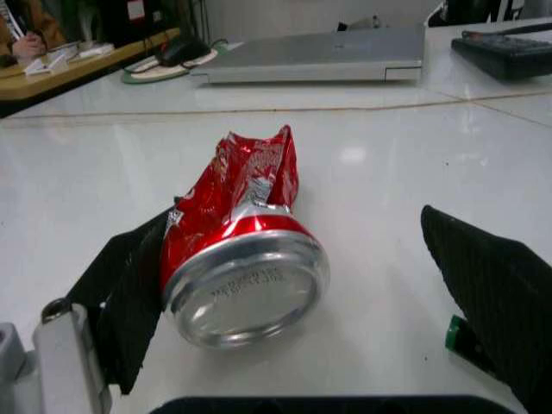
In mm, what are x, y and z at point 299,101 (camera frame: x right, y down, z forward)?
(30, -90, 315)

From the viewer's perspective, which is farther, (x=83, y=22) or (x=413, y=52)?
(x=83, y=22)

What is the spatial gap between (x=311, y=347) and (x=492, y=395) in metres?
0.063

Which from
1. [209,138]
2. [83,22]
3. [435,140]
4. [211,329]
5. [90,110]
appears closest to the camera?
[211,329]

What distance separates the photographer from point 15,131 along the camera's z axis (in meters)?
0.406

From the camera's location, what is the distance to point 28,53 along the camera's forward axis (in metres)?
1.461

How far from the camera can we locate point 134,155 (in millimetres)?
280

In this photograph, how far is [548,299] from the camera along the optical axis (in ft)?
0.218

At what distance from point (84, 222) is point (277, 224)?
0.598ft

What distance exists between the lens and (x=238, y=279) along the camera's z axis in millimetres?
93

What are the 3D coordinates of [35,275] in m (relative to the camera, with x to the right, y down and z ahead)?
(-0.150, 0.032, 0.175)

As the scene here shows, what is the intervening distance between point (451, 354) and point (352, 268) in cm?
4.9

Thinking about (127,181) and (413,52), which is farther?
(413,52)

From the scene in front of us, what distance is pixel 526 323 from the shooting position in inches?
2.77

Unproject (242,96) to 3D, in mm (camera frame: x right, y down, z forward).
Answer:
(-39, -107, 356)

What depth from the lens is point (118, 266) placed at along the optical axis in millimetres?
80

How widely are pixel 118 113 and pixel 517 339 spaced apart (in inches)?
17.56

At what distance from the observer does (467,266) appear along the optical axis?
0.091m

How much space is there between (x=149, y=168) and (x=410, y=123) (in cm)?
23.1

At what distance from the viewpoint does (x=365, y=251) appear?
0.480 feet

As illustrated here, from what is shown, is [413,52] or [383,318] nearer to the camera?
[383,318]

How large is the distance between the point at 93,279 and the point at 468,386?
0.124 m

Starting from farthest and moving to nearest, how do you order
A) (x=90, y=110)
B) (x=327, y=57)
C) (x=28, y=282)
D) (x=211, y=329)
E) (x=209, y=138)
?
(x=90, y=110) > (x=327, y=57) > (x=209, y=138) > (x=28, y=282) > (x=211, y=329)
